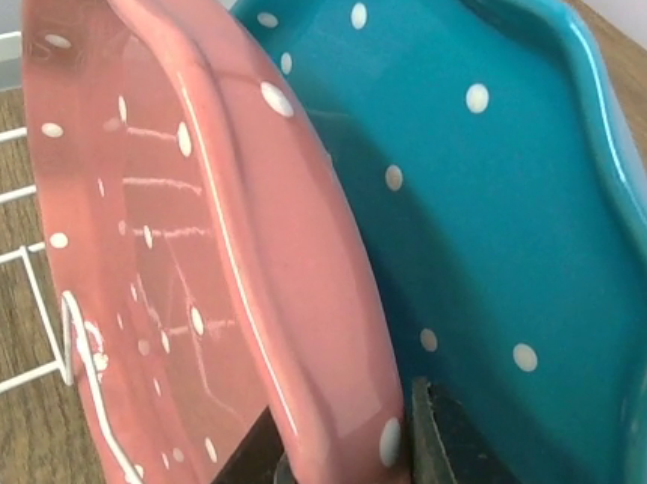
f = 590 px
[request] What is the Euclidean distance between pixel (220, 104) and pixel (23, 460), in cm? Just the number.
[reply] 21.5
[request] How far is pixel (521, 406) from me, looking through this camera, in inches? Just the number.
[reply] 4.7
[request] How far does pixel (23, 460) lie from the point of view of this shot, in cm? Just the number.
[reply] 23.6
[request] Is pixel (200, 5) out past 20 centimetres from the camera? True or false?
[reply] false
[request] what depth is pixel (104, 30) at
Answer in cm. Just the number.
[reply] 15.7
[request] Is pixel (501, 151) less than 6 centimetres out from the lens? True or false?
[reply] false
